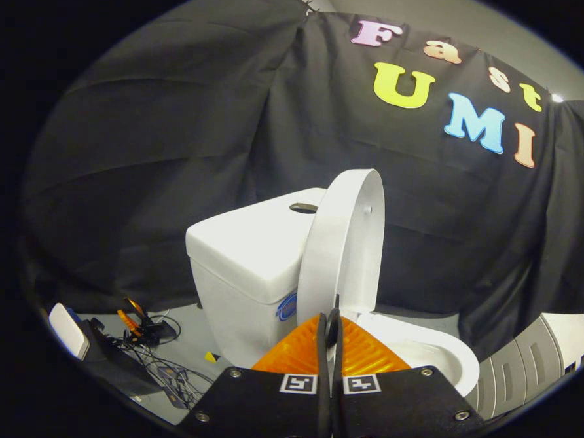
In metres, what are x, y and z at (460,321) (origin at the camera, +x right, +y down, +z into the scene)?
(0.996, 0.726, 0.863)

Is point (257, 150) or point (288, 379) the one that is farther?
point (257, 150)

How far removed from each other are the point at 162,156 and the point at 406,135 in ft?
3.444

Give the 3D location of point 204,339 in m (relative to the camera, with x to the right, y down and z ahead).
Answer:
(-0.398, 0.552, 0.707)

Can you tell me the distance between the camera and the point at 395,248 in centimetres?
93.9

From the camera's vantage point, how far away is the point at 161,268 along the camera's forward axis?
2.663 feet

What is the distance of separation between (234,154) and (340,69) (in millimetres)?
762

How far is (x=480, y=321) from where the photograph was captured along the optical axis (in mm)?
732

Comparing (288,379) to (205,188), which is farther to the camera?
(205,188)

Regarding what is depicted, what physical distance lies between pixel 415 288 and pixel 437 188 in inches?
24.43

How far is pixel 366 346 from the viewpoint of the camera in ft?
0.290

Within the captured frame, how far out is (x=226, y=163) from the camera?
954 mm

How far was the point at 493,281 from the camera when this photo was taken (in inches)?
29.28

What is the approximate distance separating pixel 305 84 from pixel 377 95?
377 mm

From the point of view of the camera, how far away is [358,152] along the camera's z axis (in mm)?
922

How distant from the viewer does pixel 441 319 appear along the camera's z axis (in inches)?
35.93

